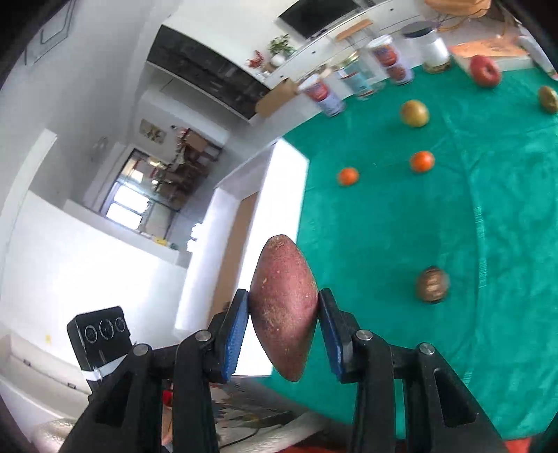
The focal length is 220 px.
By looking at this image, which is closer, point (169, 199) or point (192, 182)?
point (192, 182)

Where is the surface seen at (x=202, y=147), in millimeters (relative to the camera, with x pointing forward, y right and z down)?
(3831, -1602, -1845)

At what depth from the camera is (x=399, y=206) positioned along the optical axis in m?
0.271

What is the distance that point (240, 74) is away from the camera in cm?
240.4

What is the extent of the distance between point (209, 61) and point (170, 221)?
12.533 feet

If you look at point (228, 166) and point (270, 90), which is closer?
point (270, 90)

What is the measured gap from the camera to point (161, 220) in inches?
183.90

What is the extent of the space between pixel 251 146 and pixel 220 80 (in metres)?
1.297

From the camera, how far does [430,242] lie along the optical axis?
21.9cm

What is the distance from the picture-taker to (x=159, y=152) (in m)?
4.380

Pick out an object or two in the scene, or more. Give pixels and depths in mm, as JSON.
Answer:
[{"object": "reddish-brown sweet potato", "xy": [284, 307], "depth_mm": 99}, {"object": "brown kiwi-like fruit", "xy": [431, 284], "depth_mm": 184}]

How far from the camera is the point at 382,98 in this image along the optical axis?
0.375m

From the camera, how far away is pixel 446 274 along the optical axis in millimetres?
188

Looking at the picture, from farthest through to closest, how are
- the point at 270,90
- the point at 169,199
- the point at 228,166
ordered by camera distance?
the point at 169,199
the point at 228,166
the point at 270,90

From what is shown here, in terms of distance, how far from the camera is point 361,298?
26.5cm

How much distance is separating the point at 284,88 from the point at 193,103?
2.458 meters

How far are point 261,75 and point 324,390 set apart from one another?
336.8cm

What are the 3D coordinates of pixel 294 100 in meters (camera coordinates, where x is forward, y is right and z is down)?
(2.291, 0.147, -1.743)
